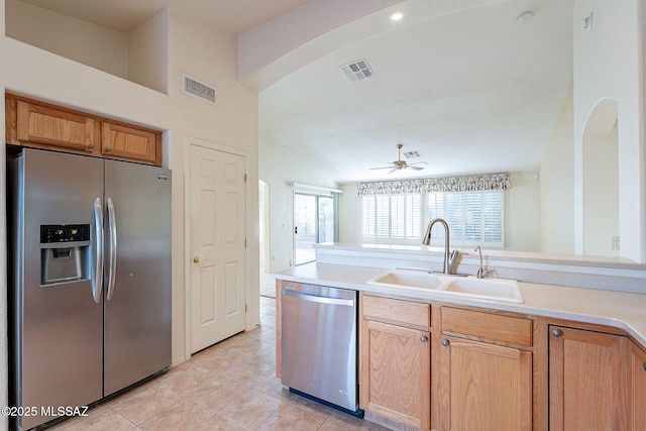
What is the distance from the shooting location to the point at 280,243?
6434 mm

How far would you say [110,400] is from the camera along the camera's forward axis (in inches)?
78.8

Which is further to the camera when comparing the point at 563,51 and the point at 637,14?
the point at 563,51

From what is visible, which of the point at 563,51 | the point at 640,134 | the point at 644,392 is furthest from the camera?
the point at 563,51

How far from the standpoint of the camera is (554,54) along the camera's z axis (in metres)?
3.33

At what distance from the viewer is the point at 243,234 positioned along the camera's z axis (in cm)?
309

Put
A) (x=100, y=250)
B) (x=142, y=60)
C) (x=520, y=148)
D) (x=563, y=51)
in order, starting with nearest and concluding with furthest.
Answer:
(x=100, y=250)
(x=142, y=60)
(x=563, y=51)
(x=520, y=148)

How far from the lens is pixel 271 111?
4875mm

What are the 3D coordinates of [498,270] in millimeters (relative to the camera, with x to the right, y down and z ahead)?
(1143, 356, 1883)

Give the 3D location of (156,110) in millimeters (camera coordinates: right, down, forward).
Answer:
(-1347, -852, 2342)

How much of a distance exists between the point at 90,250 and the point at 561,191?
18.2 ft

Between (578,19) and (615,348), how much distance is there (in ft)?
9.78

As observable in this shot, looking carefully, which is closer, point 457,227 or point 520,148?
point 520,148

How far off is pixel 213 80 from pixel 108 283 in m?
2.00

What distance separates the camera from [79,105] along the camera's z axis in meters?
1.90

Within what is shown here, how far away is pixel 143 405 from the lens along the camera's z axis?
1.94m

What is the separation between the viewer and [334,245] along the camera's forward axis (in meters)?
2.48

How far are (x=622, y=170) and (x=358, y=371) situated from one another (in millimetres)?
2046

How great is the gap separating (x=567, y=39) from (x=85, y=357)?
17.0 feet

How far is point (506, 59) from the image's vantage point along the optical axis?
3.39 metres

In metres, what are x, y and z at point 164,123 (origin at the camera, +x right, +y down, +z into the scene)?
(-1.31, -0.76, 2.39)

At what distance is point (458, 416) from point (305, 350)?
0.95m

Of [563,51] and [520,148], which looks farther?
[520,148]
